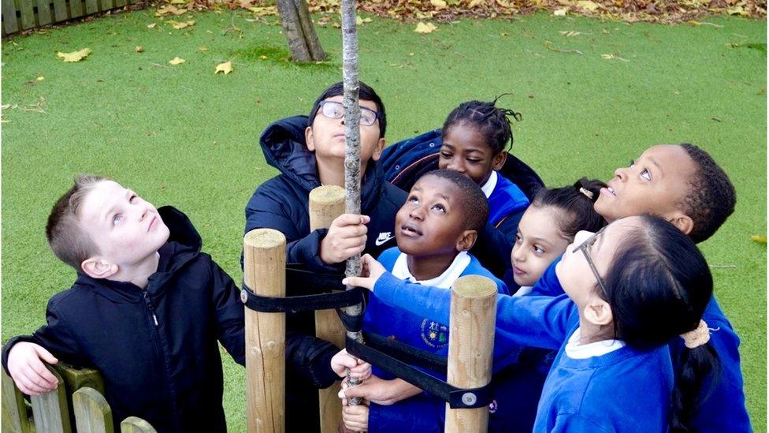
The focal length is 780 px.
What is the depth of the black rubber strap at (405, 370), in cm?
157.6
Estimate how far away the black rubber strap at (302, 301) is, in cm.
169.7
